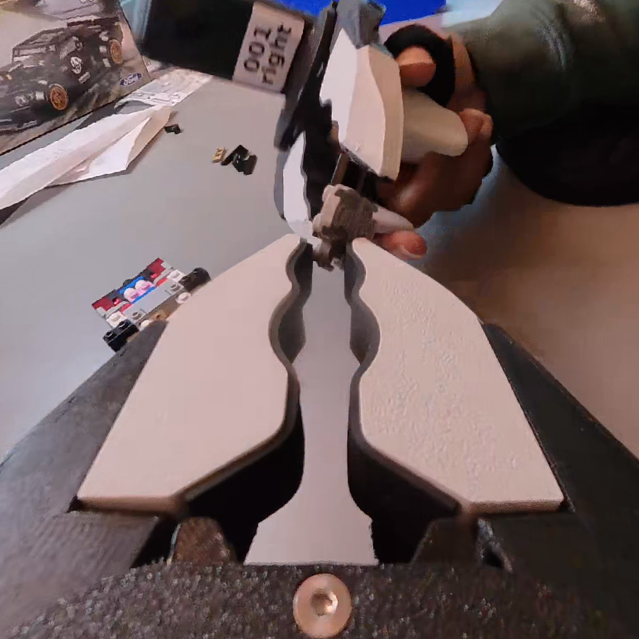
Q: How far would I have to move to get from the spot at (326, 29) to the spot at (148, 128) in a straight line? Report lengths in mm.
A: 350 mm
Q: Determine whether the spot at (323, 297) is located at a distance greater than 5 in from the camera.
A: Yes
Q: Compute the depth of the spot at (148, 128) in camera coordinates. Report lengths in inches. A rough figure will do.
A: 19 in
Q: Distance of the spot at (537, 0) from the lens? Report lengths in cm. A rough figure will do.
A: 26 cm
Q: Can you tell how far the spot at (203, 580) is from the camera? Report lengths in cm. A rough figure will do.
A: 5 cm
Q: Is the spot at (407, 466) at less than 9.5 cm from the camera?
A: Yes
